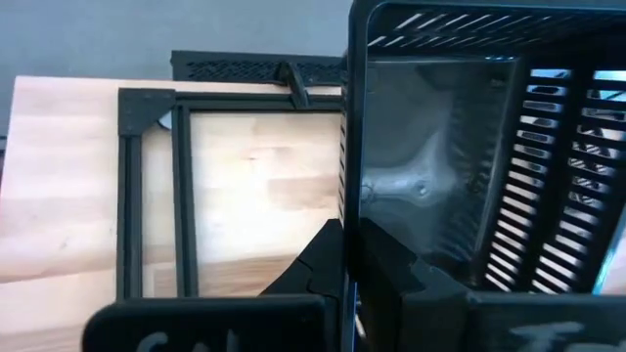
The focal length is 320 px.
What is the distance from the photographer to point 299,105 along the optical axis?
42.5cm

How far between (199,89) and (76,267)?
241mm

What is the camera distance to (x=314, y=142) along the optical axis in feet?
1.458

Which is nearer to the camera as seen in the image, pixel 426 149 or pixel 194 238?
pixel 426 149

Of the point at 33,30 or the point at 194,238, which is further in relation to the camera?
the point at 33,30

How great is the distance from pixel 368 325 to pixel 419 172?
11.1 centimetres

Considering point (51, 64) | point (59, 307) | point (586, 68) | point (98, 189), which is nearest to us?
point (586, 68)

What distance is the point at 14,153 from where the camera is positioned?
335 millimetres

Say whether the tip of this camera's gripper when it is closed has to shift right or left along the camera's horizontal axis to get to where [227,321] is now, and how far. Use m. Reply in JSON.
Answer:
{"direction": "left", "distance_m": 0.020}

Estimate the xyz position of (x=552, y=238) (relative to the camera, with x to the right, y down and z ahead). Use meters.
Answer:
(0.122, 0.030, 0.162)

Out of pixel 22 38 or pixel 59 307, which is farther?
pixel 22 38

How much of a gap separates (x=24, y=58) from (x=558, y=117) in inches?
66.02

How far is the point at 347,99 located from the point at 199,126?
0.357m

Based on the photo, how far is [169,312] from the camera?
35 mm

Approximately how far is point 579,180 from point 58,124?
0.471 m

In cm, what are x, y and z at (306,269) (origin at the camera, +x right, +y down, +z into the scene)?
(-0.2, 2.0, 7.0)

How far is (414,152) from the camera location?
0.559ft

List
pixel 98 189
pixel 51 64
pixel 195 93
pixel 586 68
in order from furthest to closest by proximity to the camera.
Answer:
pixel 51 64 > pixel 195 93 > pixel 98 189 > pixel 586 68

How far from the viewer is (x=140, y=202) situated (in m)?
0.344

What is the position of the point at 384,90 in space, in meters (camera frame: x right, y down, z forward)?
(0.034, -0.045, 0.158)

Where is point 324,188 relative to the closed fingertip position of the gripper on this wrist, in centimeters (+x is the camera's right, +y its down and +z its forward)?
(0.1, -0.8, 31.9)

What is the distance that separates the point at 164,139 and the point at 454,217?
34.1 centimetres

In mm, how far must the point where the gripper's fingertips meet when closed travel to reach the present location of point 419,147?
84

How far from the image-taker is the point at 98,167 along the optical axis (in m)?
0.353

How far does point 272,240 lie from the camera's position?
38.7cm

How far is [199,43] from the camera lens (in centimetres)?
143.4

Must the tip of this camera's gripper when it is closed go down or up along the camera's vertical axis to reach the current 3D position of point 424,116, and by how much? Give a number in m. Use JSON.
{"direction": "up", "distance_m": 0.052}
